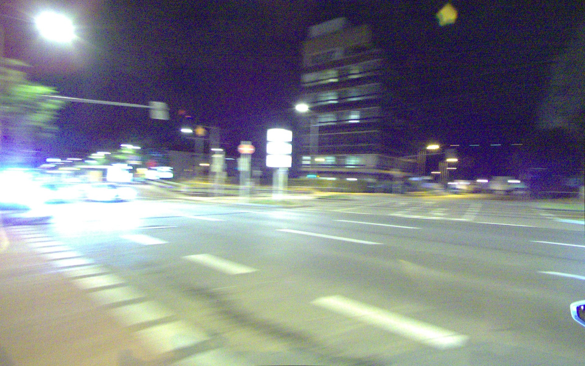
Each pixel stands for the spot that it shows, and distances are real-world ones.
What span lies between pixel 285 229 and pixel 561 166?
1688 inches

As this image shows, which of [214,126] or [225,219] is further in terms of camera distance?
[214,126]

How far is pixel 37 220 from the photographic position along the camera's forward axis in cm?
970

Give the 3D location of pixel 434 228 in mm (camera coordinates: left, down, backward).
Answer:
(-4268, 1264, -9160)

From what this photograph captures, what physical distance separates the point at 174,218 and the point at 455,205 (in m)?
15.5

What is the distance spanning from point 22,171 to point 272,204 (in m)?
11.9

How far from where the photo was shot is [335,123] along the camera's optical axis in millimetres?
55034

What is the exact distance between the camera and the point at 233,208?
14962 millimetres

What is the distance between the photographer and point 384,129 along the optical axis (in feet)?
178

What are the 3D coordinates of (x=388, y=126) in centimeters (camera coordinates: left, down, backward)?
(-1654, -998, -5313)

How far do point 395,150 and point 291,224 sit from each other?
5205 cm

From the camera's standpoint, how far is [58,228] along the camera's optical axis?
26.5ft

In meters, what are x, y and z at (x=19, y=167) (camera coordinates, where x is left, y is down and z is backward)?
(12.35, -0.76, -13.46)

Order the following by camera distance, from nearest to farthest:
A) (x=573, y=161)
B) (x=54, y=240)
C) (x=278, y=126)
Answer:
(x=54, y=240) < (x=278, y=126) < (x=573, y=161)

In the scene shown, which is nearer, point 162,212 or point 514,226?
point 514,226

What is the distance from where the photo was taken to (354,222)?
10.1 meters

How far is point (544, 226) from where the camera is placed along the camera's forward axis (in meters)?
9.37

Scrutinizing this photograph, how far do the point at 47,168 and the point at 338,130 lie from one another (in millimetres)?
74185

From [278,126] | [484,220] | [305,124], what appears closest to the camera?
[484,220]

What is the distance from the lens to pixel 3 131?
67.2 ft

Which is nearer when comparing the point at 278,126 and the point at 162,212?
the point at 162,212

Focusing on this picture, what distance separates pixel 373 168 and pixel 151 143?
193ft

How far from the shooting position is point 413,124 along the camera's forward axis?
68.2 metres
